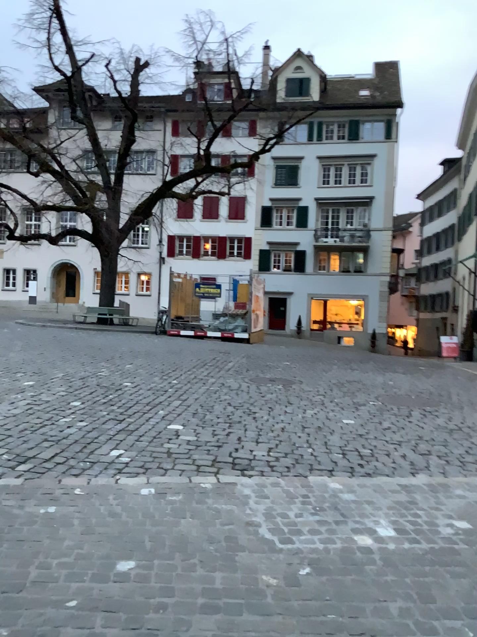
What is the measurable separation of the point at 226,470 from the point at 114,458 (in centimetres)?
95

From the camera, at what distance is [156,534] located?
9.54 feet

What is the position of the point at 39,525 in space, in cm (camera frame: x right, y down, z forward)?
(-112, 121, 297)

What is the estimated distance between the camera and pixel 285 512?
132 inches

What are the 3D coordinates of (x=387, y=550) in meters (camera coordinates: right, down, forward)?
(0.84, 1.32, 2.91)

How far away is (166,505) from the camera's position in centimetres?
336

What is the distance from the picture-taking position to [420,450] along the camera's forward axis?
4.84 metres

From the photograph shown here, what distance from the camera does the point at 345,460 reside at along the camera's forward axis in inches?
178

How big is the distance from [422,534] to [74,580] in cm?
200

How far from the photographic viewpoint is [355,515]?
3.38 metres

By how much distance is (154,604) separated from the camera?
227 cm

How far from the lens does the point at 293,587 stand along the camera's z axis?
8.09 feet

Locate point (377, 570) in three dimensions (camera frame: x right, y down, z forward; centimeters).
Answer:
(72, 132, 269)

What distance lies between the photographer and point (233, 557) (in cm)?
269
